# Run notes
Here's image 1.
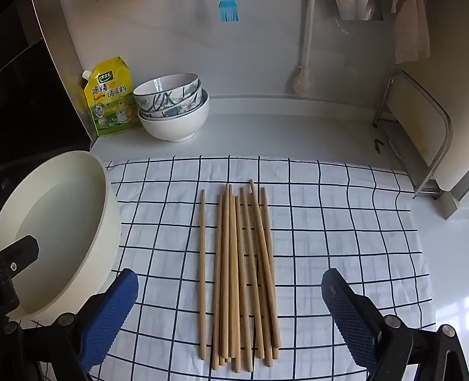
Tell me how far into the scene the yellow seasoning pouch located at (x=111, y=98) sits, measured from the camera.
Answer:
The camera is separated from the yellow seasoning pouch located at (x=111, y=98) by 430 mm.
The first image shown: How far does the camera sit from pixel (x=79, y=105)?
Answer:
The scene depth at pixel (x=79, y=105) is 396 mm.
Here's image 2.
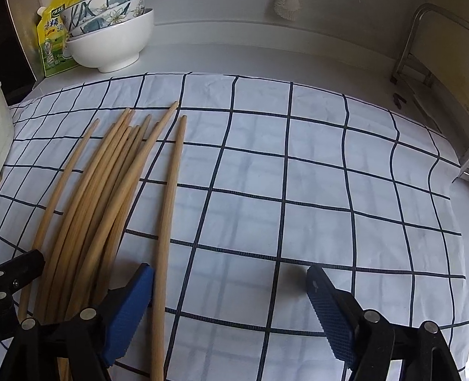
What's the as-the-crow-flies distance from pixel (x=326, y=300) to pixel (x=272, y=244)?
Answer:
Straight-line distance, pixel (x=326, y=300) to pixel (x=272, y=244): 47 mm.
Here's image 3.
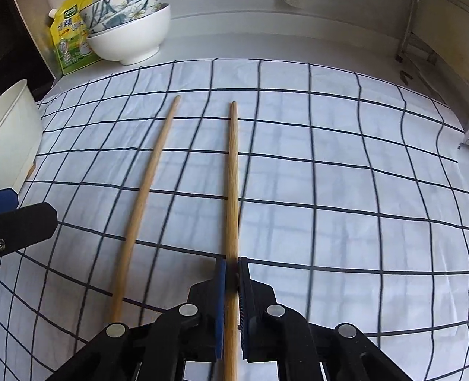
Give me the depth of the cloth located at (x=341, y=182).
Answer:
From the lens, the cloth located at (x=341, y=182) is about 148 mm away.
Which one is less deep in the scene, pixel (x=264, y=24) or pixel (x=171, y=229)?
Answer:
Comparing pixel (x=264, y=24) with pixel (x=171, y=229), the nearer to the camera is pixel (x=171, y=229).
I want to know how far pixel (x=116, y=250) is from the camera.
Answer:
The distance from the camera to pixel (x=116, y=250) comes out to 134 mm.
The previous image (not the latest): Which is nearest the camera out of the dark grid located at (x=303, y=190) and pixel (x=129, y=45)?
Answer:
Weighing the dark grid located at (x=303, y=190) against pixel (x=129, y=45) for camera distance, the nearer is the dark grid located at (x=303, y=190).
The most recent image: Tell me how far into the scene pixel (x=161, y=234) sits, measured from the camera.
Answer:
Looking through the camera, pixel (x=161, y=234) is about 138 mm away.
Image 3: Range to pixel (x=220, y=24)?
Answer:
Along the camera's viewing axis, pixel (x=220, y=24) is 311 mm out.
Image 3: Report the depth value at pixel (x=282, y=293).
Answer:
Pixel (x=282, y=293) lies at roughly 114 mm from the camera.
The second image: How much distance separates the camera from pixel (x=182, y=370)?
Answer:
The range from the camera to pixel (x=182, y=370) is 84 mm.
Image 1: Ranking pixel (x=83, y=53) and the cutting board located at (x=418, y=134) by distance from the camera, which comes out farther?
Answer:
As for pixel (x=83, y=53) and the cutting board located at (x=418, y=134), the farther away is pixel (x=83, y=53).
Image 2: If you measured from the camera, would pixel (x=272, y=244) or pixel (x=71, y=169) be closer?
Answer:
The nearer to the camera, of pixel (x=272, y=244) and pixel (x=71, y=169), is pixel (x=272, y=244).
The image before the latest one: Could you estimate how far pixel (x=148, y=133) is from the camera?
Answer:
The depth of pixel (x=148, y=133) is 176 mm.
